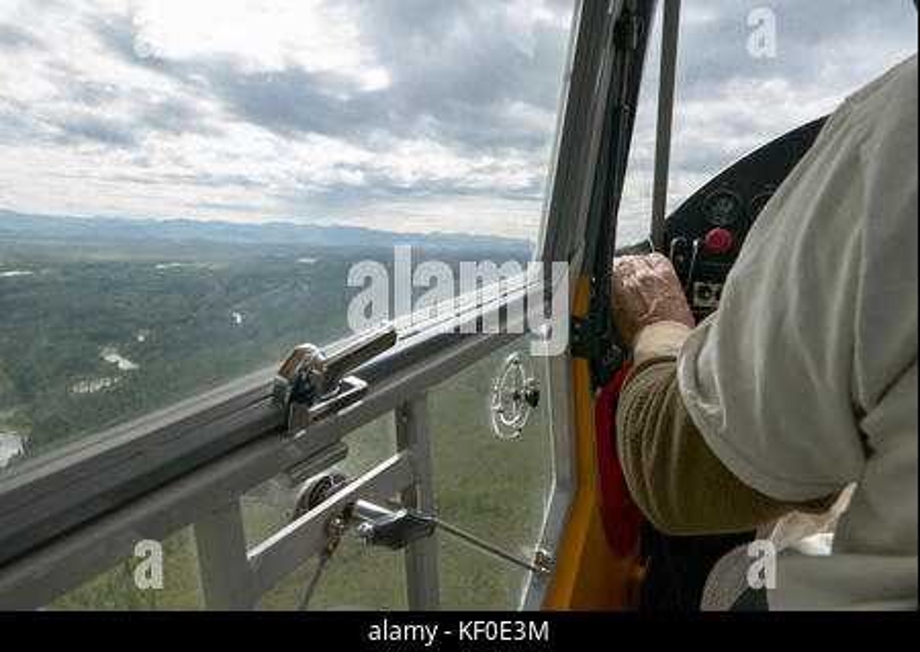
Question: Camera-to-door latch handle located at 326,379 range? Use cm.
Answer: The depth at the door latch handle located at 326,379 is 51.6 cm.

